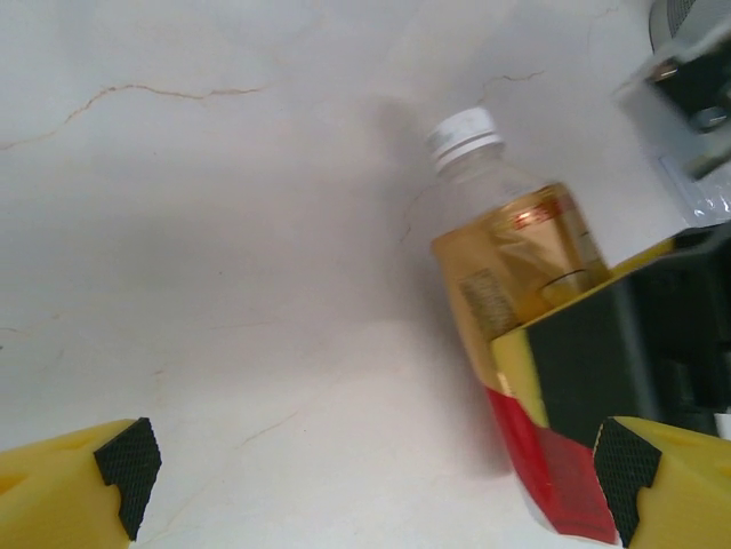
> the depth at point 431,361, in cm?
approximately 23.3 cm
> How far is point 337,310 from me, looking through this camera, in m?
approximately 0.219 m
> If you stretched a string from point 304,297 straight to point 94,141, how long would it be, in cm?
approximately 11.4 cm
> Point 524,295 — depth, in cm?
approximately 17.7 cm
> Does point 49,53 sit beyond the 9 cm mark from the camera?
yes
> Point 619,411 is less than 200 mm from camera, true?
yes
